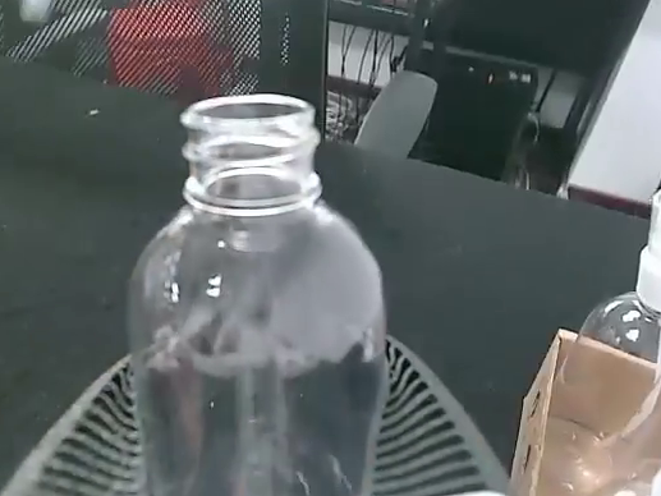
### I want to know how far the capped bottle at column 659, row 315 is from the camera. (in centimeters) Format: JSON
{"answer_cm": 23.3}

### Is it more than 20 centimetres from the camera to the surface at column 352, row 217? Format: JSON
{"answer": true}

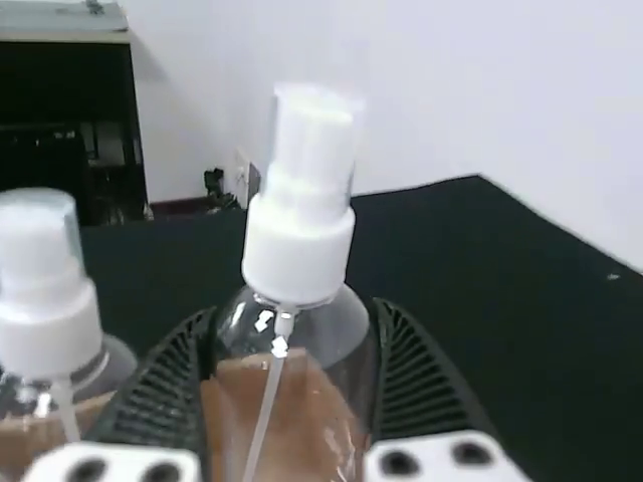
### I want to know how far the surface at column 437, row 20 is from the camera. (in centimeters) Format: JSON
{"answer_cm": 52.5}

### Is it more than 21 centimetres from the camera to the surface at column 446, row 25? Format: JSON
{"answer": true}

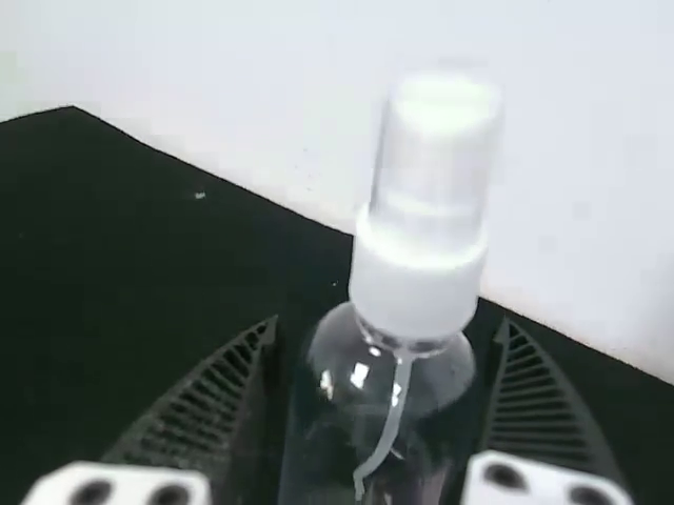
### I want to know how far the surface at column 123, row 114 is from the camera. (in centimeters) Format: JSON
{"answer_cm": 39.5}

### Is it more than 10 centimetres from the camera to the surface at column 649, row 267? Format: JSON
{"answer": true}

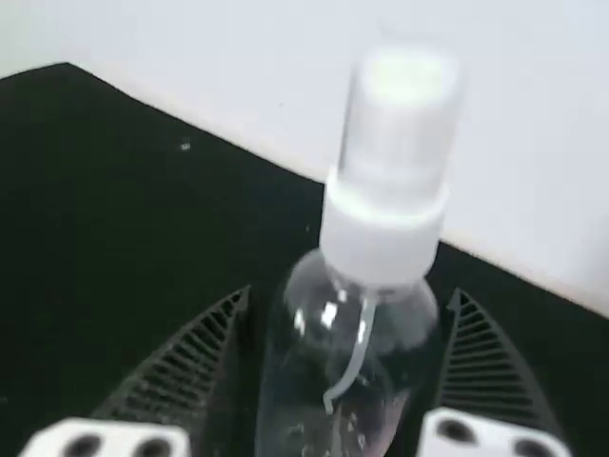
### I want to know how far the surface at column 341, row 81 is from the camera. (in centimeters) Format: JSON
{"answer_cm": 27.7}

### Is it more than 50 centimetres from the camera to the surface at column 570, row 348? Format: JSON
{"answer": false}

